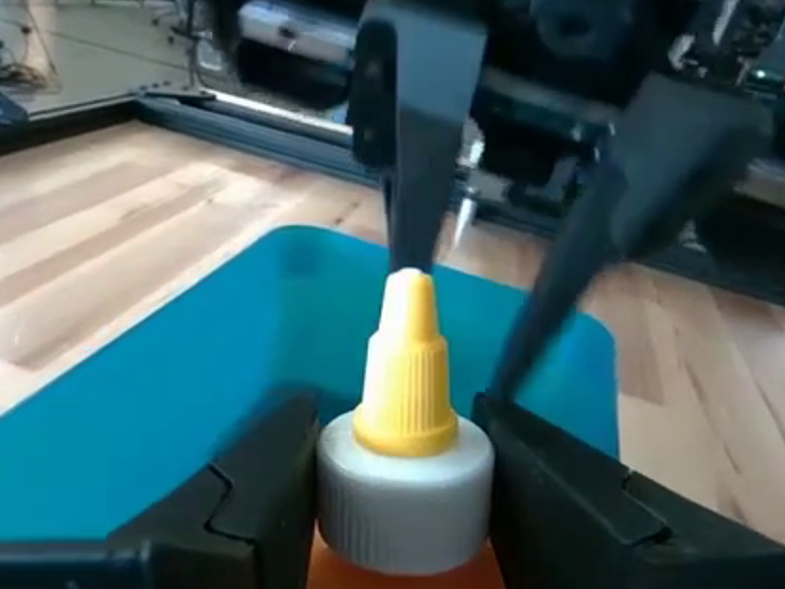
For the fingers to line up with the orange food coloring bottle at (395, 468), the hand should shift 0.4cm to the left.
